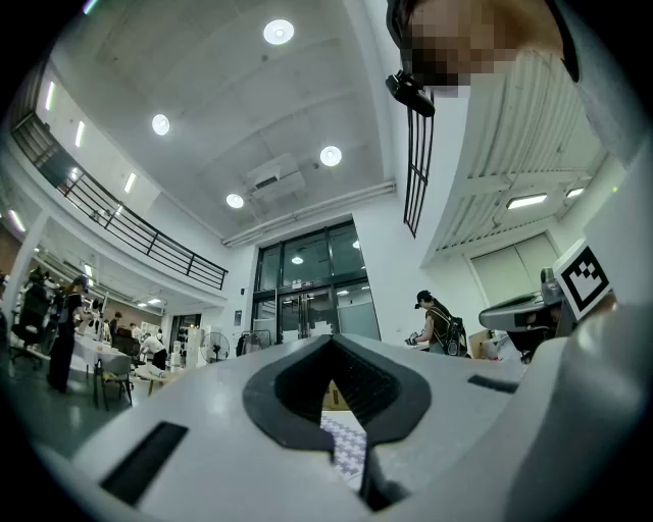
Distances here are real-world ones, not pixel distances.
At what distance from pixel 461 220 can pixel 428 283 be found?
4.861ft

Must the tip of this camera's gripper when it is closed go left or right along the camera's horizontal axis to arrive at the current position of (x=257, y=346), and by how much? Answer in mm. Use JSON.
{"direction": "left", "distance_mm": 1753}

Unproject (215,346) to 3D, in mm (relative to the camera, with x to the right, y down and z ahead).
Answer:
(-2784, 2165, 3032)

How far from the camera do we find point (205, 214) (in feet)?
13.182

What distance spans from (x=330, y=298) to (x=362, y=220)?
226.8 centimetres

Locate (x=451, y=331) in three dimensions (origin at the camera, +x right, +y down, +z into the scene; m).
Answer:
(1.337, 0.793, 1.323)

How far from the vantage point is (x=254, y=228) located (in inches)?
181.82

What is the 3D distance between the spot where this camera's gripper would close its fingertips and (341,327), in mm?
3710

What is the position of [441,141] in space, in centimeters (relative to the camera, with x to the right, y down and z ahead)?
(133.9, -140.2, 131.7)

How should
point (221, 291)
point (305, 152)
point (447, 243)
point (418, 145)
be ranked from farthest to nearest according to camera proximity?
point (221, 291) > point (305, 152) > point (447, 243) > point (418, 145)

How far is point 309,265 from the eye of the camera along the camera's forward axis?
4340 mm

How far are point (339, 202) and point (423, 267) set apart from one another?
2.857m

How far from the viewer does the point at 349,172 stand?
13.344ft

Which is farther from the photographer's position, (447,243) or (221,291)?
(221,291)

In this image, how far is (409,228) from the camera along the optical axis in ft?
11.942

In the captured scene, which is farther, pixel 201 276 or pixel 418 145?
pixel 201 276

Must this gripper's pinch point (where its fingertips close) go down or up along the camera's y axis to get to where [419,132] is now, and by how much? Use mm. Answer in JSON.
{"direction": "up", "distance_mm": 1945}

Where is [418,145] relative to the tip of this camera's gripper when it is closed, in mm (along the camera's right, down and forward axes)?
(1402, -1831, 1769)

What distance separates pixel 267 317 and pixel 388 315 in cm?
307.2

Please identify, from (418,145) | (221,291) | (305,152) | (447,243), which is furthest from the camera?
(221,291)

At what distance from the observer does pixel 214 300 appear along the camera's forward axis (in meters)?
3.908

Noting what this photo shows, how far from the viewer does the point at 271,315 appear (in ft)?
12.838

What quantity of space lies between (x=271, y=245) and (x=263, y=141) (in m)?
3.155

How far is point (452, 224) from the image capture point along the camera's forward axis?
240.0cm

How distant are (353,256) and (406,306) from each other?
181.5 centimetres

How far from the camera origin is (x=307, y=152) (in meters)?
3.534
